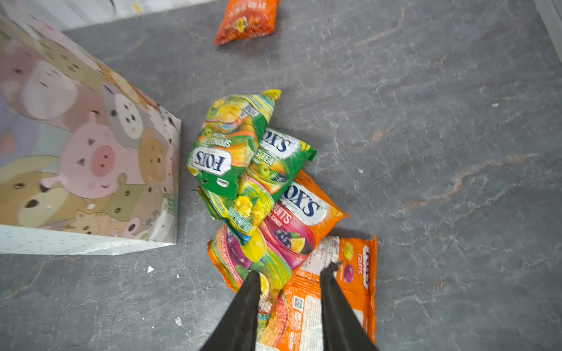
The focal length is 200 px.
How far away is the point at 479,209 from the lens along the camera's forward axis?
0.797 ft

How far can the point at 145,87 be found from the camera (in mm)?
418

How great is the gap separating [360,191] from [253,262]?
0.538 feet

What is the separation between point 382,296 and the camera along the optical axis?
0.773 feet

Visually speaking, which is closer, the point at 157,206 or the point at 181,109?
the point at 157,206

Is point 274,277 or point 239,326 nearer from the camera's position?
point 239,326

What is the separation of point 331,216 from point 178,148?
274 mm

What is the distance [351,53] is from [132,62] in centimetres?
47.9

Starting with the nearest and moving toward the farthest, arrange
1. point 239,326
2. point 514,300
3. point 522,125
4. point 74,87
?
point 239,326 < point 74,87 < point 514,300 < point 522,125

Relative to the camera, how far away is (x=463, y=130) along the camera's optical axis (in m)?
0.274

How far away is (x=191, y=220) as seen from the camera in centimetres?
31.0

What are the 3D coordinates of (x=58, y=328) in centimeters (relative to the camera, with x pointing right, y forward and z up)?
(-34.6, 29.9, -22.5)

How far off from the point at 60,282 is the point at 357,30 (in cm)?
63.8

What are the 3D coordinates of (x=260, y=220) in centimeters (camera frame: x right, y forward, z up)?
(-3.4, 24.1, -5.9)

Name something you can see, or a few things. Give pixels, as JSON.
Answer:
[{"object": "face-down orange packet", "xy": [316, 303]}]

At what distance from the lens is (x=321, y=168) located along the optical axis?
29.4 cm

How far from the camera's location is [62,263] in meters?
0.331

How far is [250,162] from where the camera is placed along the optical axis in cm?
27.6
